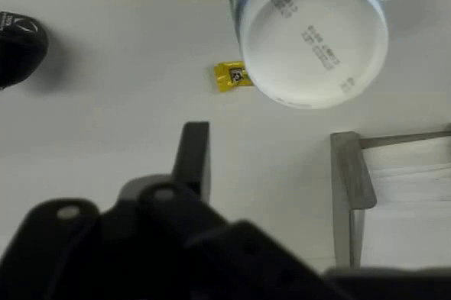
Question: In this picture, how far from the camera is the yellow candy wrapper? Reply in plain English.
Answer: The yellow candy wrapper appears at a camera distance of 50.8 centimeters.

